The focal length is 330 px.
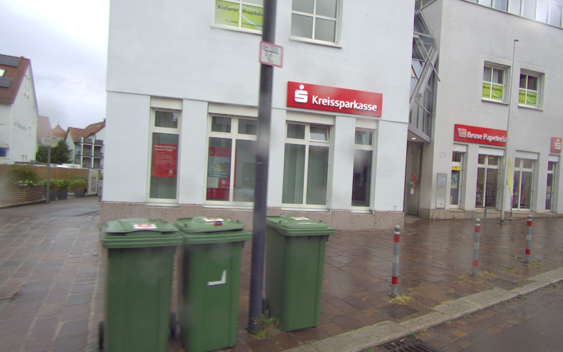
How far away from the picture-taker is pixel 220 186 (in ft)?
30.2

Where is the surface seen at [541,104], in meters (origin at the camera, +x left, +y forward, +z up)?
(-11.96, 15.54, 3.15)

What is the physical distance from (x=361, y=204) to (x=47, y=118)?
286 feet

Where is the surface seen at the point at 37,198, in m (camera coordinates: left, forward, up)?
(11.28, 14.99, -1.01)

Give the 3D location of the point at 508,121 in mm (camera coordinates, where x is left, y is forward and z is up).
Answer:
(-10006, 14850, 2320)

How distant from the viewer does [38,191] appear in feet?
51.3

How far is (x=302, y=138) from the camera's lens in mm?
9521

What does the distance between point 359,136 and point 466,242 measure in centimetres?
532

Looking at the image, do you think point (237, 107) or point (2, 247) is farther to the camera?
point (237, 107)

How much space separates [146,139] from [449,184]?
12176mm

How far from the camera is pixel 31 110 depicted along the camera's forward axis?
4219 cm

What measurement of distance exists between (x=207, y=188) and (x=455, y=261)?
11.1m

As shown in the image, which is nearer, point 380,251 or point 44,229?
point 44,229

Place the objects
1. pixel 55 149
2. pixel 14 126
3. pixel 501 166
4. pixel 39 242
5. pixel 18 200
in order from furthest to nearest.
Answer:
pixel 55 149, pixel 14 126, pixel 18 200, pixel 501 166, pixel 39 242

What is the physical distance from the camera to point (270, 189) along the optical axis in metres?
9.06

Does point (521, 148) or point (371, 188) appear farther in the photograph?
point (521, 148)

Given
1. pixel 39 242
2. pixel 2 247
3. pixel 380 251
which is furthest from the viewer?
pixel 380 251

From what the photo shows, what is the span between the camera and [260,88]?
3.16 meters

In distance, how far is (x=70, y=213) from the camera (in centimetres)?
1015

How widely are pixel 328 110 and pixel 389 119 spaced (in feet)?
6.51

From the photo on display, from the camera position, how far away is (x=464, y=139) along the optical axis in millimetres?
14020

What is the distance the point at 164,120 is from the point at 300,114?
12.2ft

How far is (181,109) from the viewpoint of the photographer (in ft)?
27.6
